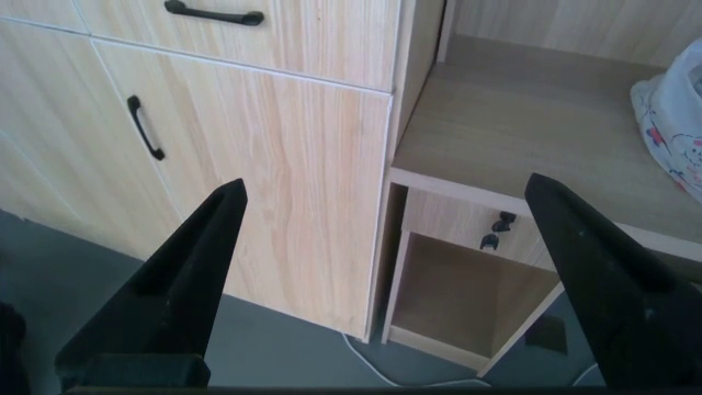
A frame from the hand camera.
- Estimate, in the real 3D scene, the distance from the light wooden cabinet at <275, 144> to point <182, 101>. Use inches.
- 6.2in
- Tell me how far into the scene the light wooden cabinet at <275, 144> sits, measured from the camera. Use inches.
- 21.2in
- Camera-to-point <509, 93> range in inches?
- 23.8in
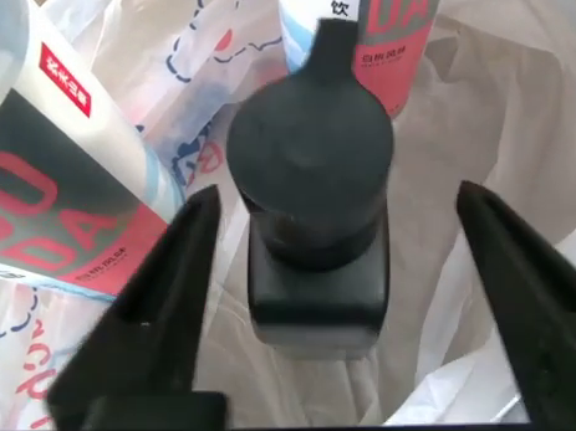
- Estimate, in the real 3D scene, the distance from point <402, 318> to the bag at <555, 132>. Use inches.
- 5.0in
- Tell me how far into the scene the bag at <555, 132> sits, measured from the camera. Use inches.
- 8.1in
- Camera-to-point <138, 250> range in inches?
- 4.8in
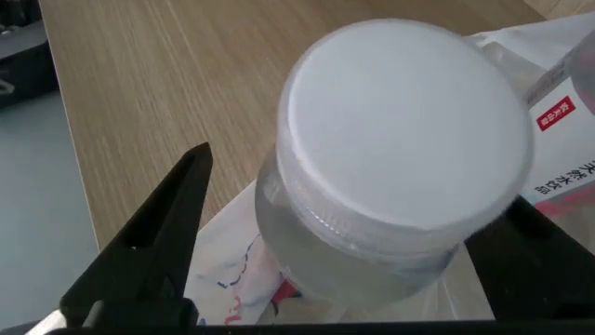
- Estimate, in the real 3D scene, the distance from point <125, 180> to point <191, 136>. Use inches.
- 2.4in
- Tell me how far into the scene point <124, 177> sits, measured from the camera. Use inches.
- 9.1in
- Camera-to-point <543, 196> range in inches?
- 5.1in
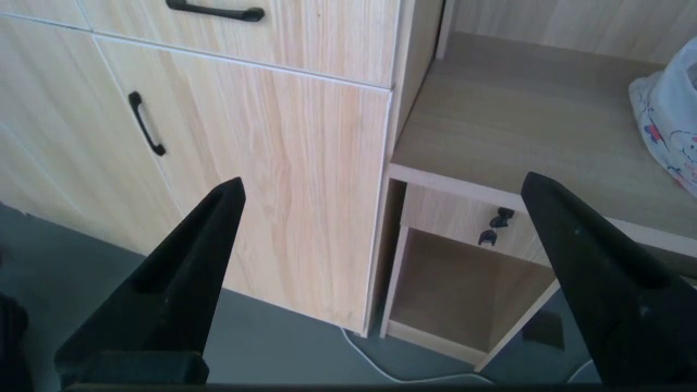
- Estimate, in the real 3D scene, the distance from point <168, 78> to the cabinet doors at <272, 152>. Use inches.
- 7.3in
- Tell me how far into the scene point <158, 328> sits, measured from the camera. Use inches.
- 2.9in
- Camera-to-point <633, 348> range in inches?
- 3.1in
